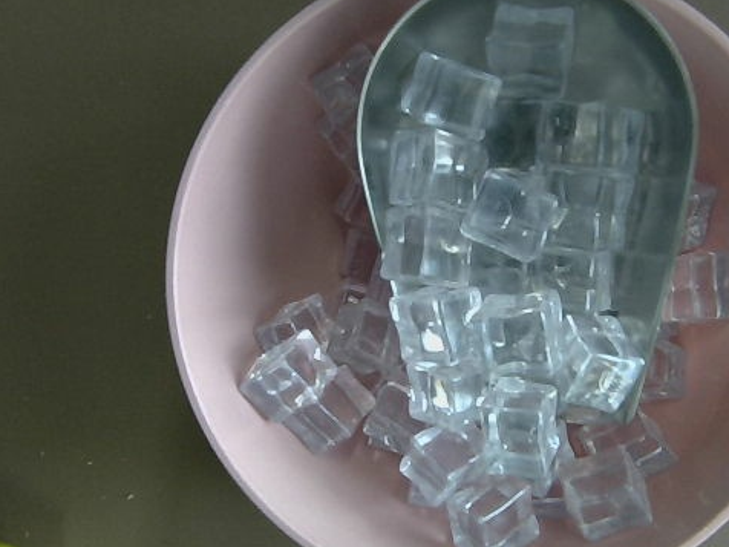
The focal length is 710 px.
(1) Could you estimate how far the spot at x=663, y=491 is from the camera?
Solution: ~23 cm.
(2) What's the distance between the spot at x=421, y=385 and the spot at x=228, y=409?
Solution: ~7 cm.
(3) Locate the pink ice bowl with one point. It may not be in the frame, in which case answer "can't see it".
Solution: x=190, y=290
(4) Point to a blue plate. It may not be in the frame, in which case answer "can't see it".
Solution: can't see it
